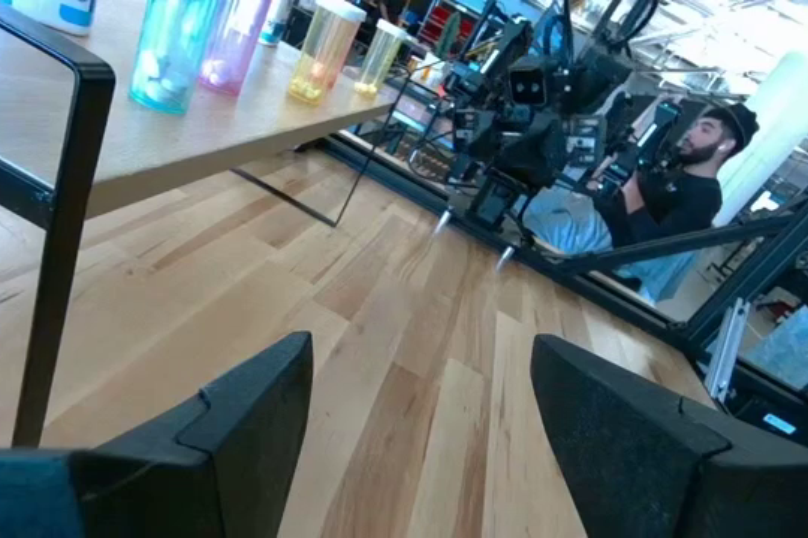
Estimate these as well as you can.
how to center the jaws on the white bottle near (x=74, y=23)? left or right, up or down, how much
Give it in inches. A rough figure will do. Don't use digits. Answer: left: six inches, then up: three inches
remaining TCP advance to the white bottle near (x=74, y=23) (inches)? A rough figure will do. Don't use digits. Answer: six inches
